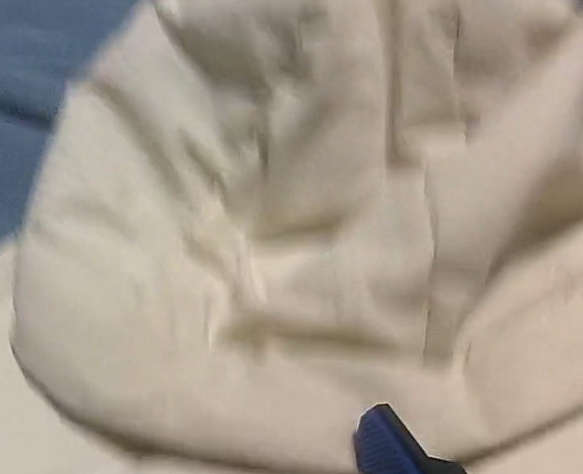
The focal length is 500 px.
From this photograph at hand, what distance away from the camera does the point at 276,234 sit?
16.5cm

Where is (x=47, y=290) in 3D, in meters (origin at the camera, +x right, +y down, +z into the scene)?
(-0.069, 0.015, 0.131)

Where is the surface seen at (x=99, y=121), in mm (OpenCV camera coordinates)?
(-61, -39, 153)

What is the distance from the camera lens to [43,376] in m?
0.126

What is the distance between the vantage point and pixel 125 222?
0.146 m

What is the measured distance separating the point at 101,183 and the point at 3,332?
59mm

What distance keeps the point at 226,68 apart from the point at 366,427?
0.121 m

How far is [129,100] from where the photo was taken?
0.156 metres

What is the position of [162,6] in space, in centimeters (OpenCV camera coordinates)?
(-4.1, -8.2, 16.1)

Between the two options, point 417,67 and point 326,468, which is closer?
point 326,468

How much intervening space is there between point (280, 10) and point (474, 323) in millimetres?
119

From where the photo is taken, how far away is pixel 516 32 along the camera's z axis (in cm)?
15.9

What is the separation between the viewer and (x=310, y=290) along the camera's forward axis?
147 millimetres

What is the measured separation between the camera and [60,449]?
0.385 feet

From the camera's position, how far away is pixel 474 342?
0.149 meters

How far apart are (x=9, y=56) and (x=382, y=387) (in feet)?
1.110

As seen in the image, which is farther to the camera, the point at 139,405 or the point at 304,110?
the point at 304,110

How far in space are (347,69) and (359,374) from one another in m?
0.096

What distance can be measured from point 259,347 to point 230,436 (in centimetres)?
3.0

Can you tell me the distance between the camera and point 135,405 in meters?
0.121
